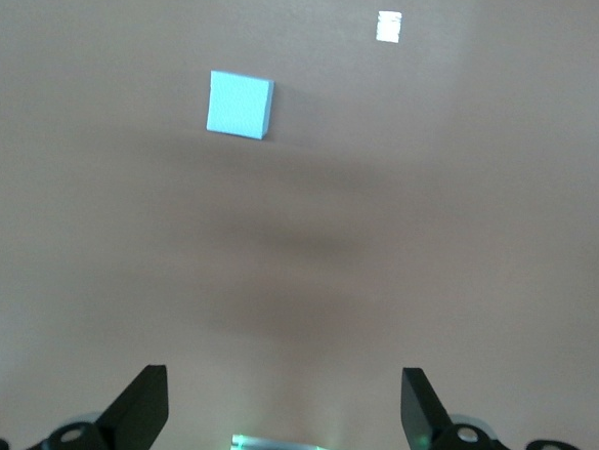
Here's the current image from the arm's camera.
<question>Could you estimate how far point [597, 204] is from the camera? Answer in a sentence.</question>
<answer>That's 0.506 meters.</answer>
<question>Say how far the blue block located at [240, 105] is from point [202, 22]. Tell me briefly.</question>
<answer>About 0.115 meters, straight-line.</answer>
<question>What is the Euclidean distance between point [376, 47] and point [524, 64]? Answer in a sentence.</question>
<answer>That's roughly 0.174 meters.</answer>
